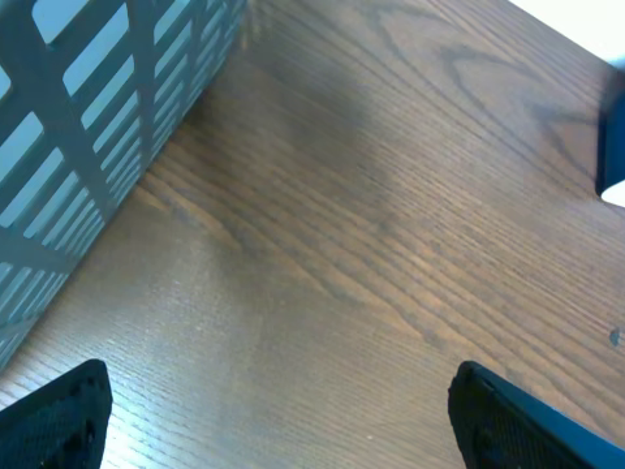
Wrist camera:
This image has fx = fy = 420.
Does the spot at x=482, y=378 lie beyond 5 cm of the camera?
Yes
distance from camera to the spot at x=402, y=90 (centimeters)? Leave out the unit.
38.9
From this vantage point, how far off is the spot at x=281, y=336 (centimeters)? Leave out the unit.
31.6
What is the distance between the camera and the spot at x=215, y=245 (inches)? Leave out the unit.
12.4
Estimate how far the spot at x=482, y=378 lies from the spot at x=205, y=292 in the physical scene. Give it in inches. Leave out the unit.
9.8
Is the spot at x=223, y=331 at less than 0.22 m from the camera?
No
